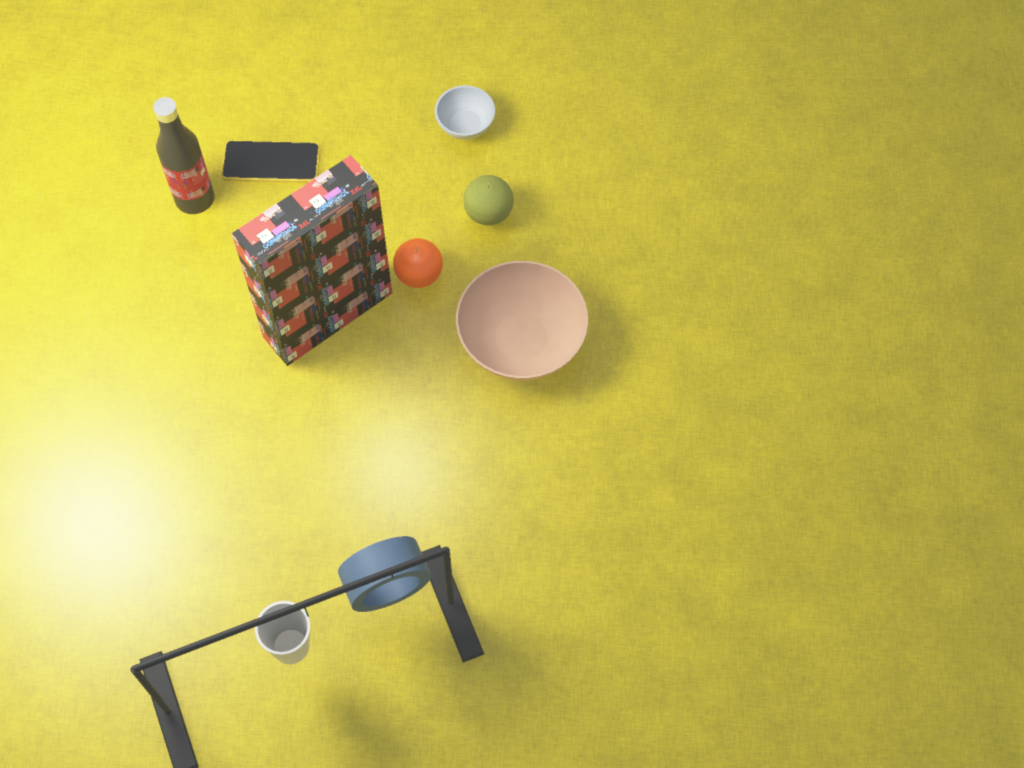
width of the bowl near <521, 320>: 0.18 m
